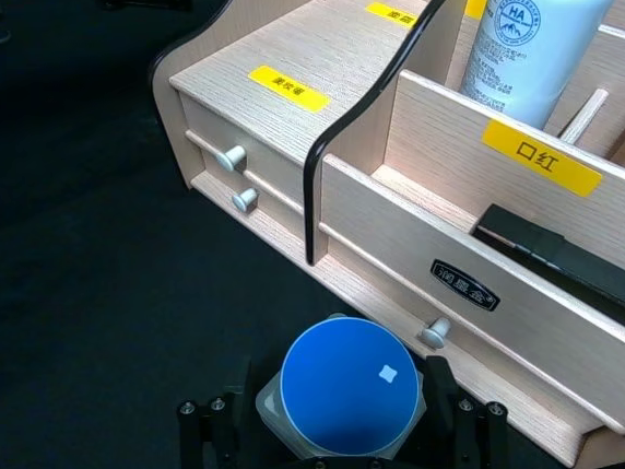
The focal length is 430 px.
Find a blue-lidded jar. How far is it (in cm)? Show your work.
Location: (351, 383)
Opposite edges: (285, 354), (407, 436)
Size in pixels = sqrt((407 - 285)**2 + (436 - 354)**2) = 147 px
Actual size ~ 5.4 cm
Distance = focal length * actual size / size in pixels = 430 * 5.4 / 147 = 15.8 cm
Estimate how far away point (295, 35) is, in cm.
26.2
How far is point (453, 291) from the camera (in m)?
0.183
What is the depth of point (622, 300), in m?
0.176
